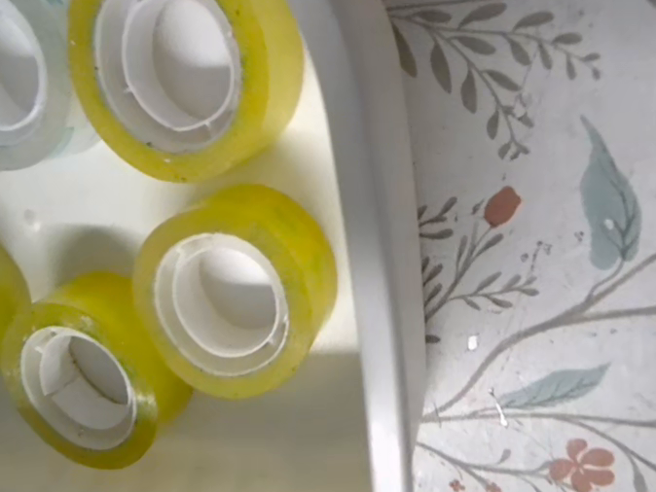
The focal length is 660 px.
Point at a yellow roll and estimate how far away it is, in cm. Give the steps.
Location: (253, 332)
Opposite edges: (156, 341), (327, 242)
Size in pixels = √((327 − 156)² + (341 − 242)²) = 198 px
Physical size ≈ 4.9 cm
Distance from the camera = focal length × physical size ÷ size in pixels = 660 × 4.9 ÷ 198 = 16.3 cm
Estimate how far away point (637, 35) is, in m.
0.136
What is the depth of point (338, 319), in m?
0.171
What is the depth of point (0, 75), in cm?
16.9
